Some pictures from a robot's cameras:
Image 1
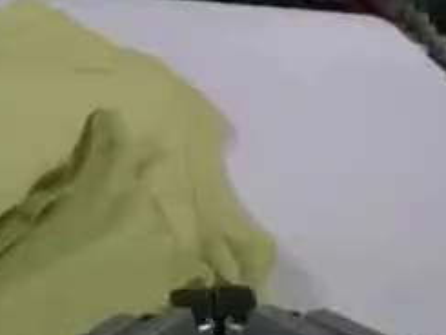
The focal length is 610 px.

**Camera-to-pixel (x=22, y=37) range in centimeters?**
46.4

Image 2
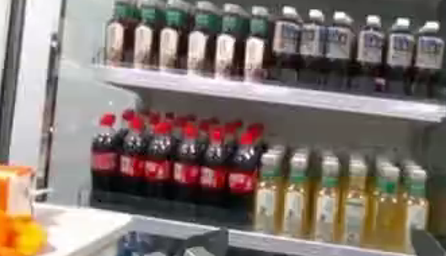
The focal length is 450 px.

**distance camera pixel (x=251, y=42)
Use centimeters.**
111.2

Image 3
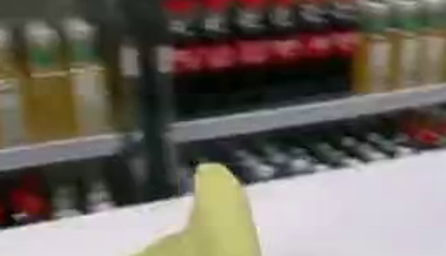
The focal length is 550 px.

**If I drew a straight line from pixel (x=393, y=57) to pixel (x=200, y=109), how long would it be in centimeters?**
45.2

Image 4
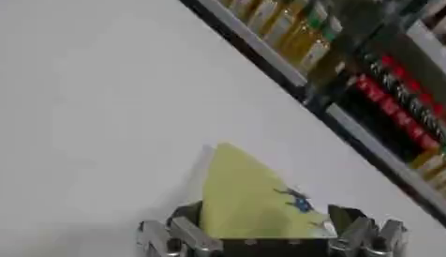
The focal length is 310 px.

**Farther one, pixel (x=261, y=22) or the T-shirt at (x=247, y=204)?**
pixel (x=261, y=22)

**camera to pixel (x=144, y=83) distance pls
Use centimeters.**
29.0

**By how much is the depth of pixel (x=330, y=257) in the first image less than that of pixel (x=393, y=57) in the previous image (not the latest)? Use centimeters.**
92.7

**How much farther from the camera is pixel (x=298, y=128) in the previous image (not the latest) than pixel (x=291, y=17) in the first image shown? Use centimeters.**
79.5

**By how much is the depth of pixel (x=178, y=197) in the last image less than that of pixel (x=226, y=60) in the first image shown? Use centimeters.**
28.8

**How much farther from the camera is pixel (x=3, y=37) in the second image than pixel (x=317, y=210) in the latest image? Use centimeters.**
172.3

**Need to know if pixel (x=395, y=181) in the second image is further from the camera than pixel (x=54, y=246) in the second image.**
yep

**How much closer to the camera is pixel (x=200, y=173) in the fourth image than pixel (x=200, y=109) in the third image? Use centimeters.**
85.9

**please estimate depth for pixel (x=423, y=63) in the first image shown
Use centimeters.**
57.0

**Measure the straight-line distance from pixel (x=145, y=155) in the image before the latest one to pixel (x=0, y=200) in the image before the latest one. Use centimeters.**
32.2

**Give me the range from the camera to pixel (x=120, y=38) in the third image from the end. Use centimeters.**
118.7

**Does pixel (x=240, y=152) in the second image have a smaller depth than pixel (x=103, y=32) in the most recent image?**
nope

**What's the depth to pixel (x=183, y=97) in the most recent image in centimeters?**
31.8

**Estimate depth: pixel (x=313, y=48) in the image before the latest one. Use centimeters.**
115.7

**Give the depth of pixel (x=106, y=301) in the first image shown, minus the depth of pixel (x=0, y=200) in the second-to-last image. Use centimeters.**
-80.1

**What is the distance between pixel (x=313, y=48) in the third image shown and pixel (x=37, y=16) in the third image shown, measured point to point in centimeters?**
61.8

